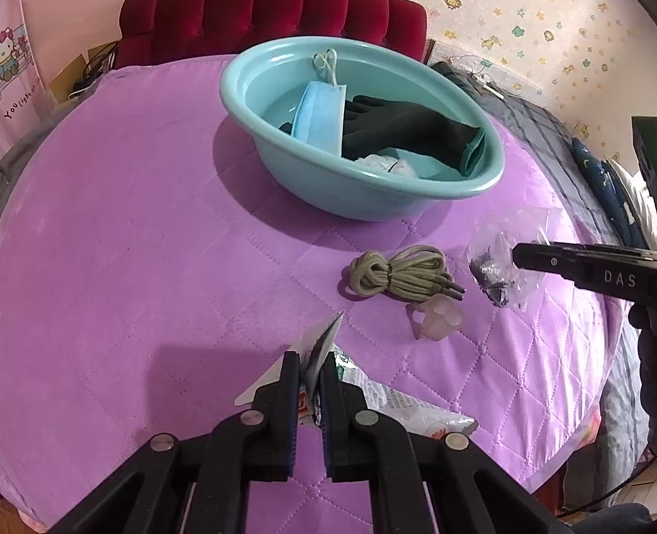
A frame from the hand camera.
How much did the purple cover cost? Can't tell from the photo.
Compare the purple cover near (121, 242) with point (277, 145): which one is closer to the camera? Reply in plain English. Between the purple cover near (121, 242) and point (277, 145), the one closer to the camera is point (277, 145).
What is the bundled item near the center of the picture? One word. Rope
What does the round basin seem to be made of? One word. Plastic
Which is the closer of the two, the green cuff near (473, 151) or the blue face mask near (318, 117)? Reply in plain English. In the comparison between the green cuff near (473, 151) and the blue face mask near (318, 117), the closer to the camera is the green cuff.
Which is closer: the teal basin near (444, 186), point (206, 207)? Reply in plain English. In this photo, of the teal basin near (444, 186) and point (206, 207), the one closer to the camera is the teal basin near (444, 186).
